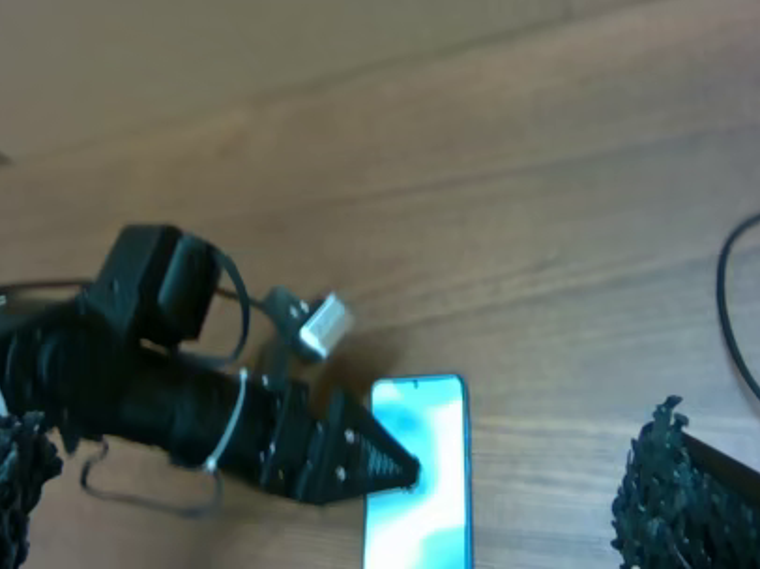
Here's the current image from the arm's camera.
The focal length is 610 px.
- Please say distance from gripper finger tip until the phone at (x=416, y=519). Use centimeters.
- 36.3 cm, roughly.
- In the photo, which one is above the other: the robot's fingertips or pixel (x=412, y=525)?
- In the photo, the robot's fingertips are above pixel (x=412, y=525).
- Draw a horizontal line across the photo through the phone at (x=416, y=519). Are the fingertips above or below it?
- The fingertips appear above the phone at (x=416, y=519) in the photo.
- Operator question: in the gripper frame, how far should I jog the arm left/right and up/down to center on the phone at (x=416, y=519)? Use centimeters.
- Shift 5.2 cm right and 28.1 cm down.
